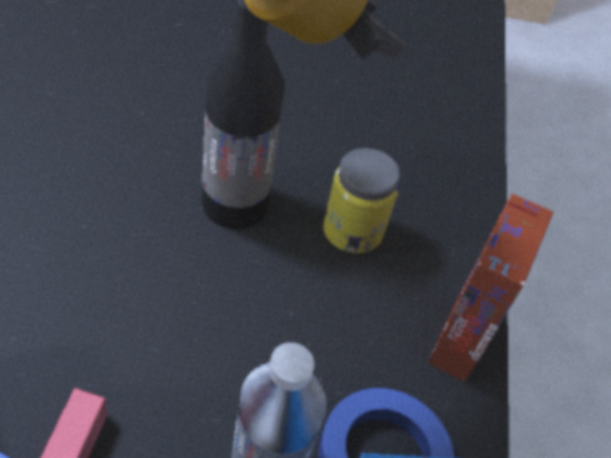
1. Which is farther away in this picture, the bottle at [242, 125] or the surface at [261, 429]?
The bottle at [242, 125]
2. Report the depth value at the surface at [180, 340].
Around 783mm
3. Depth estimate for the jar at [361, 200], please.
Around 804mm
4. Of the surface at [405, 126] and the surface at [255, 52], which is a longer way from the camera?
The surface at [405, 126]
5. How far does the block at [71, 440] lie from the point of view of this shot?
Around 673mm
6. What's the camera depth reading for the surface at [482, 310]?
Around 709mm
